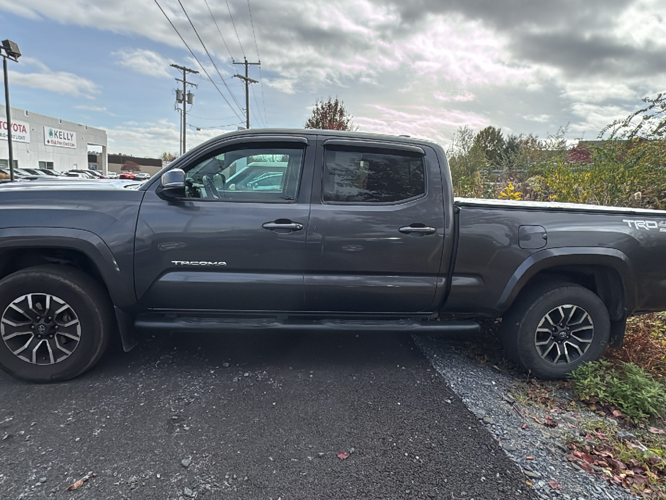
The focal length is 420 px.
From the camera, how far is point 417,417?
9.20 ft

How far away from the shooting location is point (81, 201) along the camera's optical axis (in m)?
2.93

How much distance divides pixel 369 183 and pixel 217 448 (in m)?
2.15

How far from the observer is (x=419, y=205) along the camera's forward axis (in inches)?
128

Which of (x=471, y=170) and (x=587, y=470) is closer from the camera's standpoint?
(x=587, y=470)

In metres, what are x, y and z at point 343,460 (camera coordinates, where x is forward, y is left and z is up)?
(2.34, -0.05, -1.18)

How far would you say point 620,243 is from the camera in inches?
130

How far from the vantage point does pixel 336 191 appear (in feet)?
10.6

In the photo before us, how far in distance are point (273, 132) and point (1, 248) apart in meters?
2.14

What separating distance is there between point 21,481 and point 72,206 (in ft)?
5.75

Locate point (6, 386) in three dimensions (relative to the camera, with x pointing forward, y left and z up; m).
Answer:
(2.91, 2.37, -1.00)

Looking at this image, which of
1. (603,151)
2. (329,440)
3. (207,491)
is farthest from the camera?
(603,151)

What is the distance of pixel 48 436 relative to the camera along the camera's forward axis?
239 centimetres

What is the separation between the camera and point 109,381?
3.03 m

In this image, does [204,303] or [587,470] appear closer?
[587,470]

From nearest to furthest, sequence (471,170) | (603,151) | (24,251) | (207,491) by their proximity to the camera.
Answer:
1. (207,491)
2. (24,251)
3. (603,151)
4. (471,170)

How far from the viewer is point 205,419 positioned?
2.65 meters

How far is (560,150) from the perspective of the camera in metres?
9.26

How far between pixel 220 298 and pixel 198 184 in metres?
0.90

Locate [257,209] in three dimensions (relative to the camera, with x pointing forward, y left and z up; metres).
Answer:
(3.07, 0.57, 0.30)

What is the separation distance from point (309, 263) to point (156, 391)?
144cm

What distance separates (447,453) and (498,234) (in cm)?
164

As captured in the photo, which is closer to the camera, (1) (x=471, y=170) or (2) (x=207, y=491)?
(2) (x=207, y=491)
